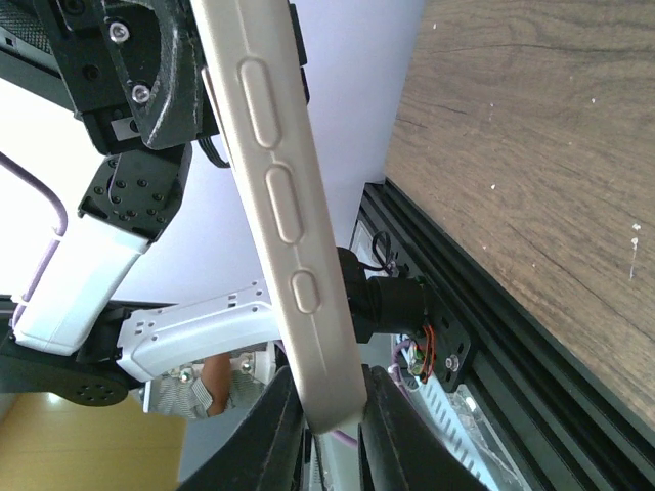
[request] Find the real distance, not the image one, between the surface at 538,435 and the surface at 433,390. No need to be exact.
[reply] I'd say 15 centimetres.
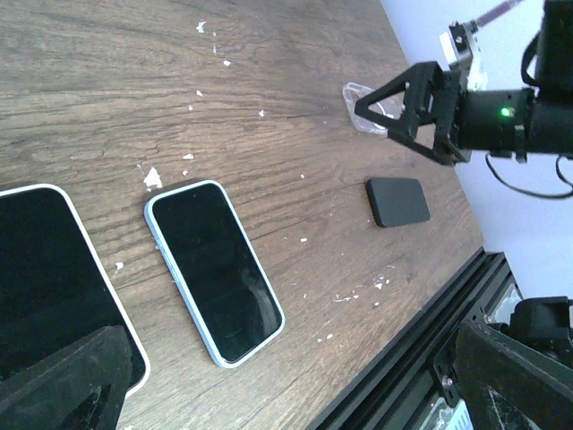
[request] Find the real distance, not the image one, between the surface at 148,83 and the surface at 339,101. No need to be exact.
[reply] I'd say 28 centimetres.
